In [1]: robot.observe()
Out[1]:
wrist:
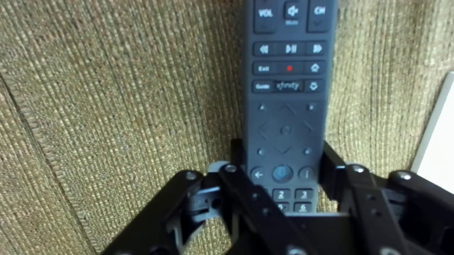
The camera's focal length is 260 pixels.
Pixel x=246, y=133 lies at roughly 5.7 in from the camera.
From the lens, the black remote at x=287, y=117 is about 5.5 in away.
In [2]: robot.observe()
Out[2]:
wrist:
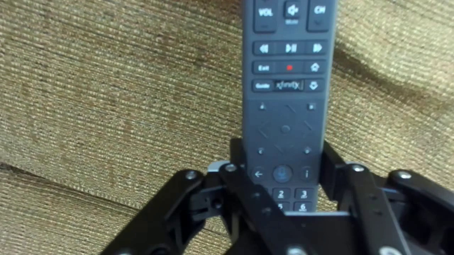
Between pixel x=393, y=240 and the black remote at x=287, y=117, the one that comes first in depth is pixel x=393, y=240.
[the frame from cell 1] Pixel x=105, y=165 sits 6.5 in from the camera.
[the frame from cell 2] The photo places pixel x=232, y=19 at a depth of 6.6 in.
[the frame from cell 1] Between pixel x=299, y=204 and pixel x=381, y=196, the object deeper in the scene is pixel x=299, y=204.
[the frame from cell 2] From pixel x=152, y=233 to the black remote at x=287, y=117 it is 3.5 in.
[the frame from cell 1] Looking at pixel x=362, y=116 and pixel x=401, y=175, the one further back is pixel x=362, y=116.
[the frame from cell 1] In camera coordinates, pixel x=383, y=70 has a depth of 6.5 in.
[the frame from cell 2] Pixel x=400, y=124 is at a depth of 7.4 in.
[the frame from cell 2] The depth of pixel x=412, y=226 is 4.6 in.
